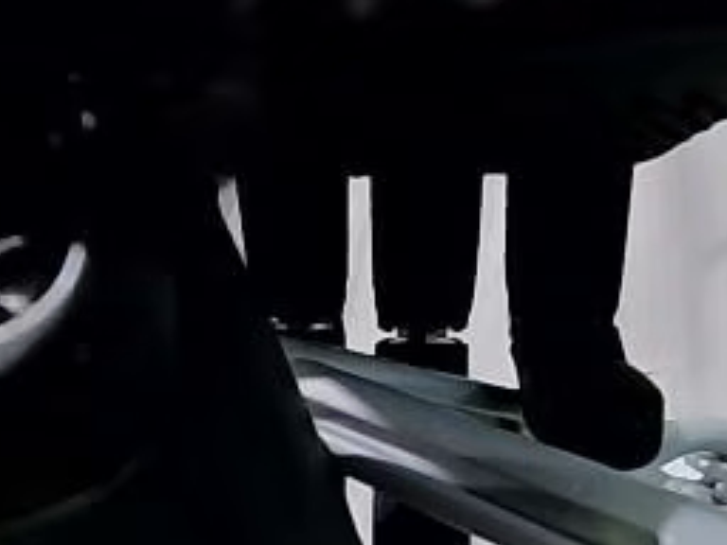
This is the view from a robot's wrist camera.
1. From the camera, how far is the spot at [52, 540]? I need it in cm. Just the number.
6.0
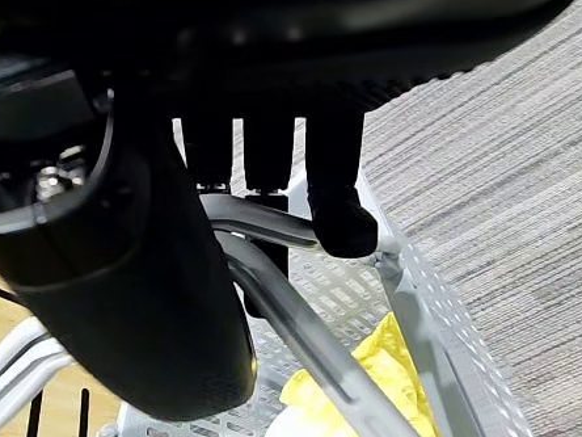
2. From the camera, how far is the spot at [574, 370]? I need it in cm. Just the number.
53.1
